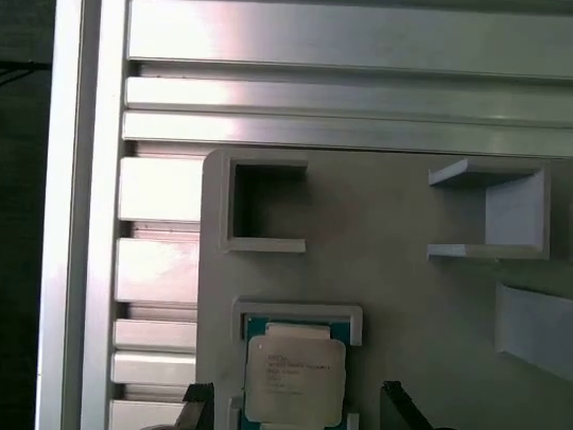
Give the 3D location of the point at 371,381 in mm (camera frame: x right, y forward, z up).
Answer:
(40, 197, -79)

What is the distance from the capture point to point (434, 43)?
0.214m

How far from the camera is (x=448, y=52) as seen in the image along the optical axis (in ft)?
0.701

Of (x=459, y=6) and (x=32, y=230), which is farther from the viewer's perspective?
(x=32, y=230)

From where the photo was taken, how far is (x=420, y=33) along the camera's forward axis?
0.701 ft

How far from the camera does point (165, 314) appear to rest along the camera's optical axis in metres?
0.205

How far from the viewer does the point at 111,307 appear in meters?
0.203

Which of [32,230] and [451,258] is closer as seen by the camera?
[451,258]

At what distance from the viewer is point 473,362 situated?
19.9cm

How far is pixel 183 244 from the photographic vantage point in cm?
20.5

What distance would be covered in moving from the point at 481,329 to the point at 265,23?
181 millimetres

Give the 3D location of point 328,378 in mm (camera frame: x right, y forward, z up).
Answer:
(18, 181, -71)

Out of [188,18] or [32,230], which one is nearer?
[188,18]

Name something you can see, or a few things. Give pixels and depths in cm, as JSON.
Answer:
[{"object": "cpu", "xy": [295, 376], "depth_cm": 18.0}]

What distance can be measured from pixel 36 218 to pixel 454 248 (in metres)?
1.117

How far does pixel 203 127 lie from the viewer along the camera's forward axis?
209 millimetres

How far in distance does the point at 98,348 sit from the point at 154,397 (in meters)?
0.037

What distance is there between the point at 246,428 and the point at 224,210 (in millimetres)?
99
